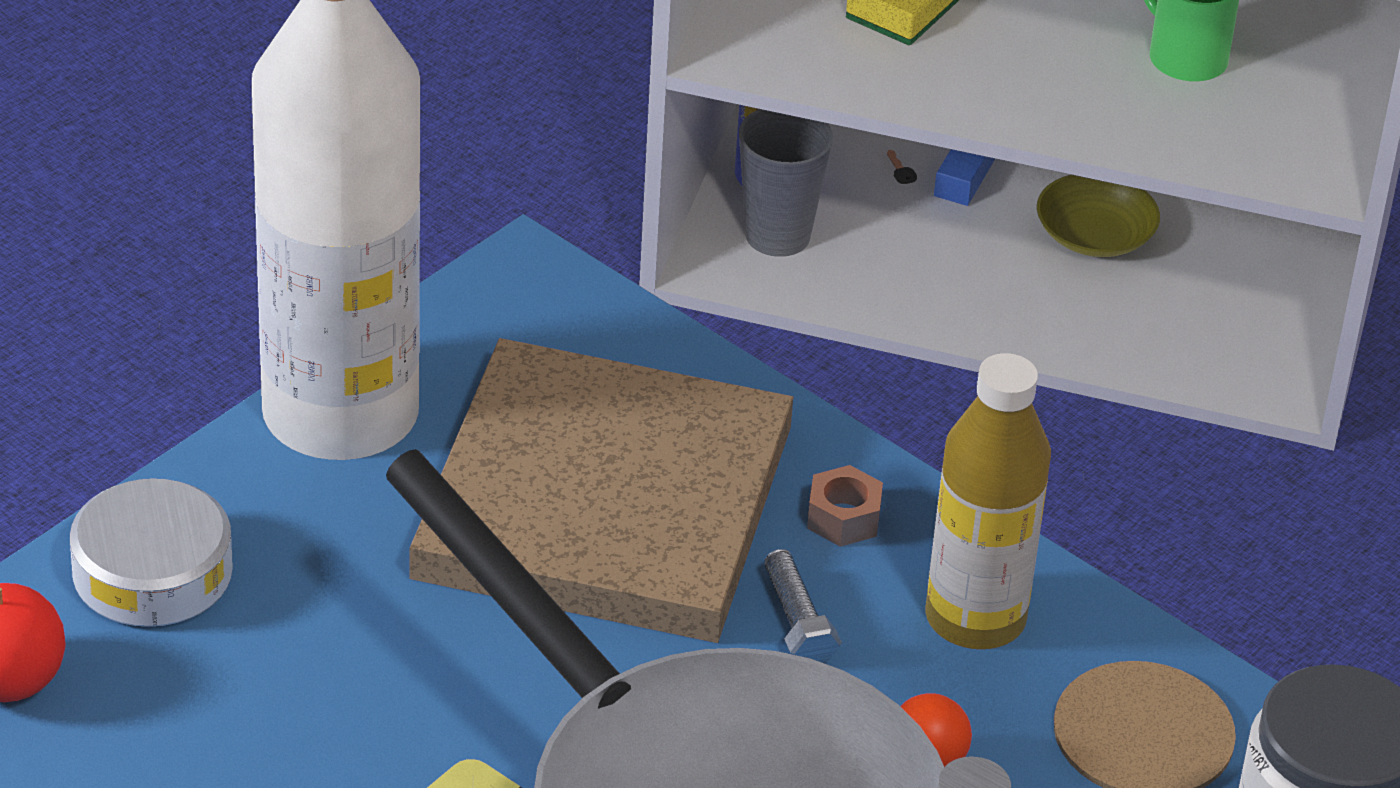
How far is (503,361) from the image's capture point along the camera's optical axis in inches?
90.59

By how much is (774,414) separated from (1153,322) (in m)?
1.317

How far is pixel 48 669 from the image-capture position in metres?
2.104

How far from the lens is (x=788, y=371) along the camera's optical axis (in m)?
3.497

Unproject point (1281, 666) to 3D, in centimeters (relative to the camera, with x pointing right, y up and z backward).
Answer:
(46.4, -21.7, -326.6)

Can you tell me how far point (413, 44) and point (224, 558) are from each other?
1688mm

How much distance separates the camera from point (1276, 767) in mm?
1941

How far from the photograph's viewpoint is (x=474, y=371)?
91.78 inches

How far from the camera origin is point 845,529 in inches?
87.87

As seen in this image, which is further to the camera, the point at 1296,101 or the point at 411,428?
the point at 1296,101

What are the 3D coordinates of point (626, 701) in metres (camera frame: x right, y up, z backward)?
(-0.036, -0.151, -2.013)

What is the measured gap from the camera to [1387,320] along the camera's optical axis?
358.5 centimetres

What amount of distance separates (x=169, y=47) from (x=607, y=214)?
1.519 feet

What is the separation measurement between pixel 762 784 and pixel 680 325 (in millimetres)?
379

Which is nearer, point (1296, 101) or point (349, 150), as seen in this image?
point (349, 150)

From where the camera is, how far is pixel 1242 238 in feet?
11.930

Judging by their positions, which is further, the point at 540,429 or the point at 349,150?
the point at 540,429
